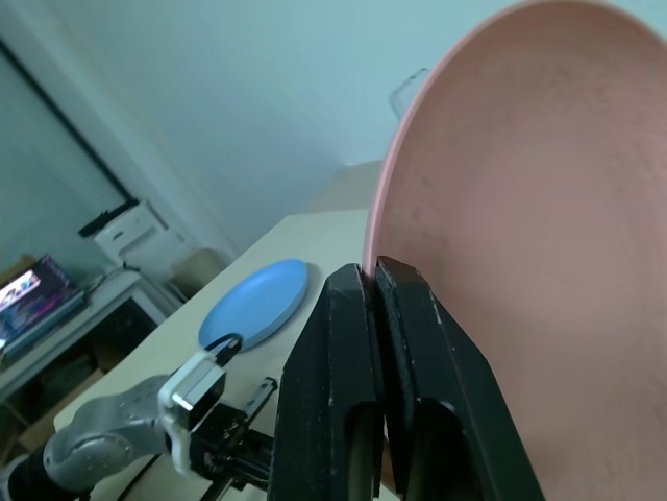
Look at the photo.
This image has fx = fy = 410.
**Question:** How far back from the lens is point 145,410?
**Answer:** 0.336 meters

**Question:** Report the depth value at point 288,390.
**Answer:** 0.062 meters

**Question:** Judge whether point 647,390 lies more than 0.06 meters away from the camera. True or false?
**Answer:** true

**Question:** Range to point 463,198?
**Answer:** 0.124 meters

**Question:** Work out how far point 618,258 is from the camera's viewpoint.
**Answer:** 0.156 meters

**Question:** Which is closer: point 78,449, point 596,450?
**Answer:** point 596,450

